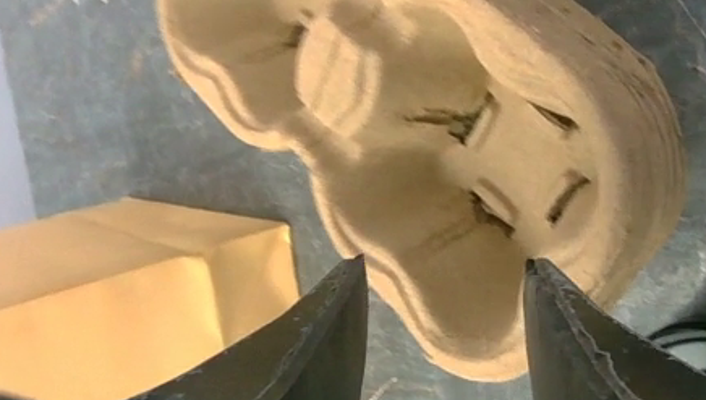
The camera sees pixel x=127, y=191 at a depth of 55.9 cm.
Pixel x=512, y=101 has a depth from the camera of 22.4 cm.
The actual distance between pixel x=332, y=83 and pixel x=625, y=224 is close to 10.5 cm.
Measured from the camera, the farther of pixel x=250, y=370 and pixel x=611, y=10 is pixel x=611, y=10.
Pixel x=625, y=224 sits 16.1 cm from the camera.
